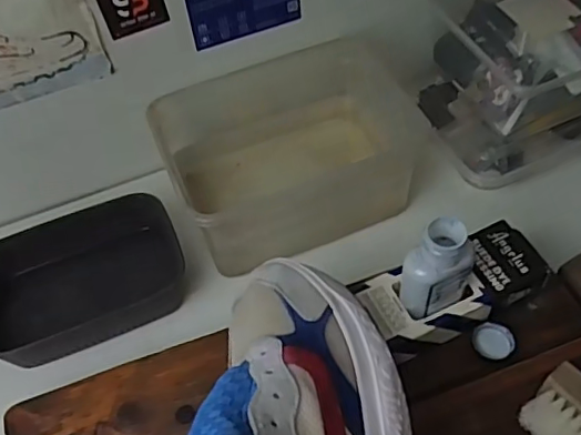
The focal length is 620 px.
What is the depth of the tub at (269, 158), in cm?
56.5
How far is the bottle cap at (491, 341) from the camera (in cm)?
43.5
